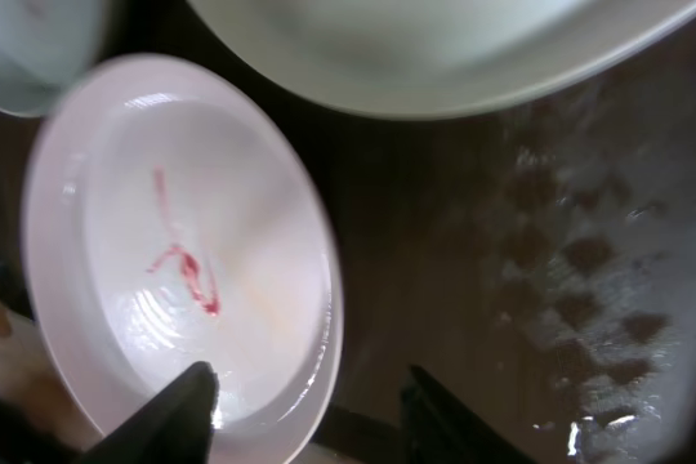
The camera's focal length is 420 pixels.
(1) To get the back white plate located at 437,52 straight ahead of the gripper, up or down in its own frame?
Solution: Up
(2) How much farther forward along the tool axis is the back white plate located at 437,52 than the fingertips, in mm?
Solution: 69 millimetres
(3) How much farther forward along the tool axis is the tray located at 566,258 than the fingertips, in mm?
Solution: 40 millimetres
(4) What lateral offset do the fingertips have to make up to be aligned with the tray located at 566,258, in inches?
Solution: Right: 3.1 inches
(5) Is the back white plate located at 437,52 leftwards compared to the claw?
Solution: No
